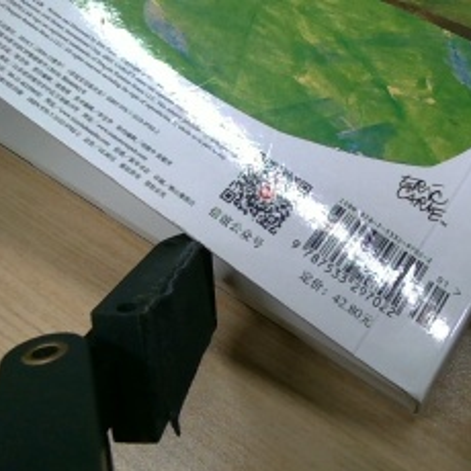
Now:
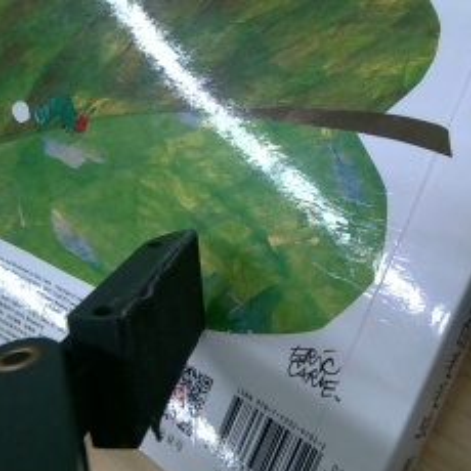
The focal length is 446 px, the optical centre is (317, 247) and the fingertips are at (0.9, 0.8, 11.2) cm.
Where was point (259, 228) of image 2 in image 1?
[379, 77]
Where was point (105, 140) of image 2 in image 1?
out of view
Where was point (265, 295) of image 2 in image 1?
[379, 128]
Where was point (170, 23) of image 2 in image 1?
out of view
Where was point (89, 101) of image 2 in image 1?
out of view
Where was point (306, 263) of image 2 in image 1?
[421, 114]
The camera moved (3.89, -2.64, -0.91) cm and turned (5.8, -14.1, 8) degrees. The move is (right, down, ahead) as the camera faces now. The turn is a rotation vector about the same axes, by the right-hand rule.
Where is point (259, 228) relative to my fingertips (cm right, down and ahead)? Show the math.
Match in image 1: (379, 77)
Lens distortion: small
Corrected for the turn = (379, 77) rotated by (-5.8, 14.1, -8) degrees = (470, 104)
Shift in x = 470 − 259 = 211 px
Pixels from centre = 470 − 317 = 153 px
Depth = (focal length × move right − pixels from centre × move ahead) ÷ shift = (446 × 3.89 − 153 × (-0.91)) ÷ 211 = (1734.94 − (-139.23)) ÷ 211 = 1874.17 ÷ 211 = 8.9 cm
Right of the camera = (x − centre x) × depth ÷ focal length = (259 − 317) × 8.9 ÷ 446 = -1.2 cm
Down from the camera = (y − centre y) × depth ÷ focal length = (228 − 247) × 8.9 ÷ 446 = -0.4 cm
Offset = (right, down, depth) − fingertips = (-1.2, -0.4, 8.9) − (0.9, 0.8, 11.2) = (-2.1, -1.2, -2.3) cm
If I closed now, would that point be between the fingertips? no
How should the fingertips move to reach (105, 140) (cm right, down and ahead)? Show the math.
Match in image 1: out of view, so can't triangulate
Depth by eye ≈ 11.8 cm
Right of the camera = (x − centre x) × depth ÷ focal length = (105 − 317) × 11.8 ÷ 446 = -5.6 cm
Down from the camera = (y − centre y) × depth ÷ focal length = (140 − 247) × 11.8 ÷ 446 = -2.8 cm
Offset = (right, down, depth) − fingertips = (-5.6, -2.8, 11.8) − (0.9, 0.8, 11.2) = (-6.5, -3.6, 0.6) cm
If I closed now, would that point be between the fingertips? no
